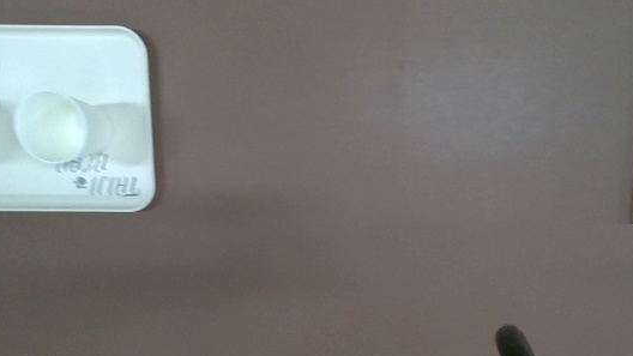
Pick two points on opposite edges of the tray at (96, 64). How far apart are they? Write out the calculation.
True size: about 22.0 cm
Opposite edges: (53, 26), (53, 210)
Size in the image = 210 - 26 = 184 px
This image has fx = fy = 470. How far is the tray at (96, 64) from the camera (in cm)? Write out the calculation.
Distance from the camera = focal length * true size / size in the image = 470 * 22.0 / 184 = 56.2 cm
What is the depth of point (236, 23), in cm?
54.6
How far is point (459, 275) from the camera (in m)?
0.599
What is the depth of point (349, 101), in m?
0.561
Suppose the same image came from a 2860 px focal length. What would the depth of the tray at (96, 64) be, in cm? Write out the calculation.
Distance from the camera = focal length * true size / size in the image = 2860 * 22.0 / 184 = 342.0 cm
